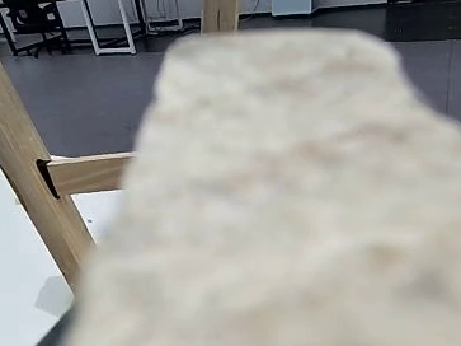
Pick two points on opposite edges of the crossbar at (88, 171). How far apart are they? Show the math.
Physical size: about 2.2 cm
Edge pixels: (87, 156), (91, 193)
Size in the image = sqrt((91 - 87)^2 + (193 - 156)^2) = 37 px
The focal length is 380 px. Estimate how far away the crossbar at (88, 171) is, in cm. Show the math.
Depth = focal length * physical size / size in the image = 380 * 2.2 / 37 = 22.6 cm
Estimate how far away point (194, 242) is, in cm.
7.0
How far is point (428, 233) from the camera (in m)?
0.067
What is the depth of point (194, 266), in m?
0.067
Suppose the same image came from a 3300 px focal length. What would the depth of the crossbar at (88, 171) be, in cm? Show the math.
Depth = focal length * physical size / size in the image = 3300 * 2.2 / 37 = 196.2 cm
